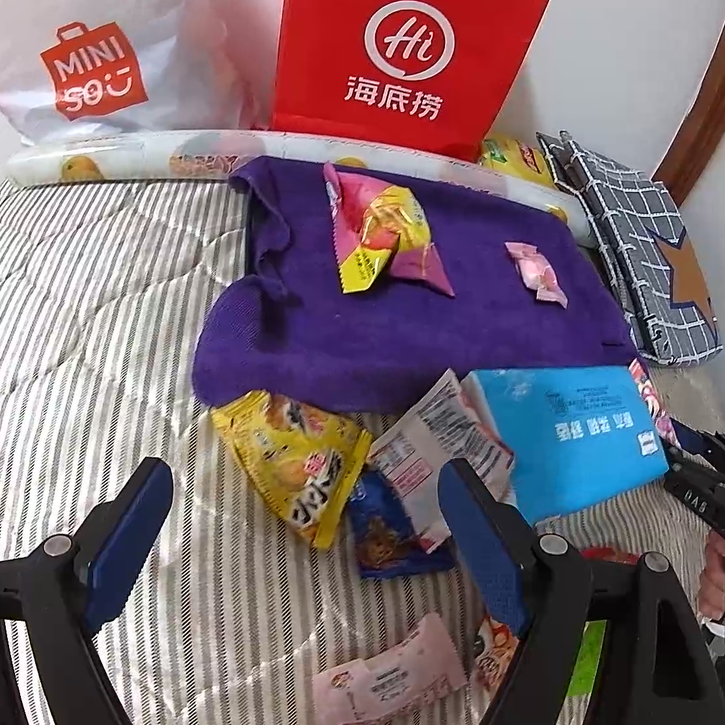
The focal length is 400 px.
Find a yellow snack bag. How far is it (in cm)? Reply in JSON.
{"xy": [301, 458], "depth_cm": 17.2}
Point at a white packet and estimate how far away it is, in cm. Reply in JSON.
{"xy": [434, 445], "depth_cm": 18.3}
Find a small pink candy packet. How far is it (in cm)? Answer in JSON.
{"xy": [539, 273], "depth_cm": 30.8}
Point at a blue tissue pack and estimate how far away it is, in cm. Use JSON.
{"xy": [581, 432], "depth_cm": 17.9}
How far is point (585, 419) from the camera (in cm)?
18.4
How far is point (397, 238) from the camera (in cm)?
25.3
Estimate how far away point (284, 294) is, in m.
0.242
